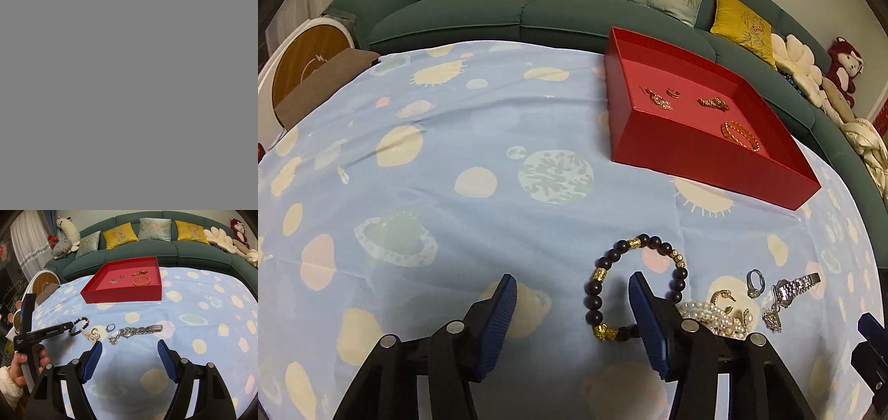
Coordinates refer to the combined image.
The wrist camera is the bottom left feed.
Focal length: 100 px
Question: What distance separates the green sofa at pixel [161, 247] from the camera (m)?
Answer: The camera is separated from the green sofa at pixel [161, 247] by 0.729 meters.

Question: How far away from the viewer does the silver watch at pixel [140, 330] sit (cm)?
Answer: The silver watch at pixel [140, 330] appears at a camera distance of 20.4 centimeters.

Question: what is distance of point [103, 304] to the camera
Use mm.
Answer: The distance between the lens and point [103, 304] is 287 millimeters.

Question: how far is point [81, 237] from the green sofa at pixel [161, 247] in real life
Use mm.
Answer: The real-world distance between the green sofa at pixel [161, 247] and point [81, 237] is approximately 1492 millimeters.

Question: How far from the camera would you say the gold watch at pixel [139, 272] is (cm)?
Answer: The gold watch at pixel [139, 272] is at a depth of 36.9 centimeters.

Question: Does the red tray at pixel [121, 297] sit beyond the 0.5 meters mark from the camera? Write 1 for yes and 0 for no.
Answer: 0

